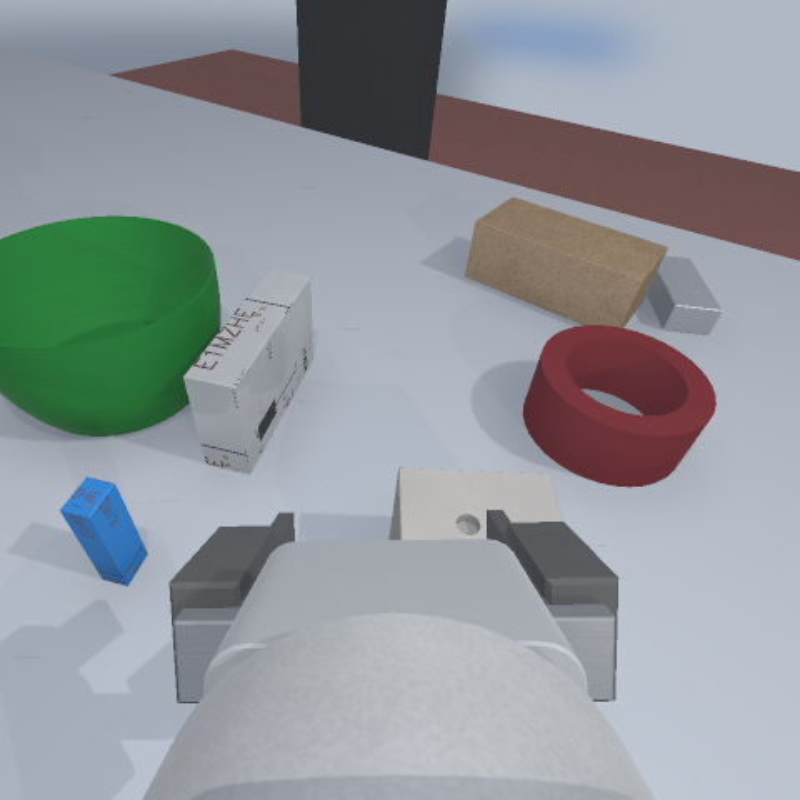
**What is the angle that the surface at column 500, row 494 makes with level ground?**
Approx. 0°

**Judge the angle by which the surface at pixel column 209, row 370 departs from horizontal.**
Approx. 1°

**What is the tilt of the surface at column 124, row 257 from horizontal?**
Approx. 85°

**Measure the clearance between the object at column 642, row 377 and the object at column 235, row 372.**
Approx. 162mm

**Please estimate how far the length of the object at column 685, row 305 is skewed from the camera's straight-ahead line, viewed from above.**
Approx. 1°

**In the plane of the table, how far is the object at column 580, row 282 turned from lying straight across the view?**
Approx. 35°

